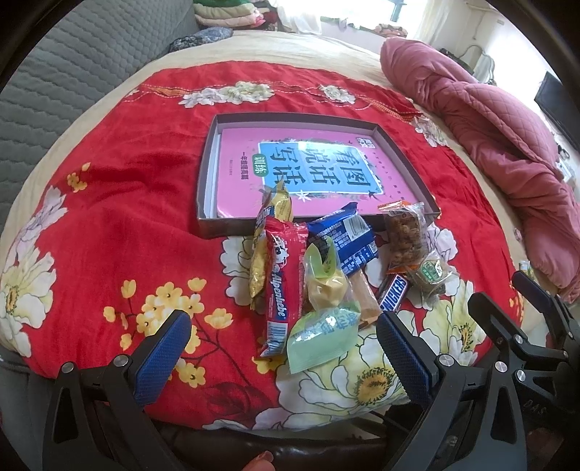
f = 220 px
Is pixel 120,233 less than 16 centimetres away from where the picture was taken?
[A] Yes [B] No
B
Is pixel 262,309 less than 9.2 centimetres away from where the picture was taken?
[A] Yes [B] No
B
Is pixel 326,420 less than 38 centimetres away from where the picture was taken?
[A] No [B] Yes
B
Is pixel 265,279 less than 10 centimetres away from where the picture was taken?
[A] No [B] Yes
A
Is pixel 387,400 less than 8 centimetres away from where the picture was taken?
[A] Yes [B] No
B
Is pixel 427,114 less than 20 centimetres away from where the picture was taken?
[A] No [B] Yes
A
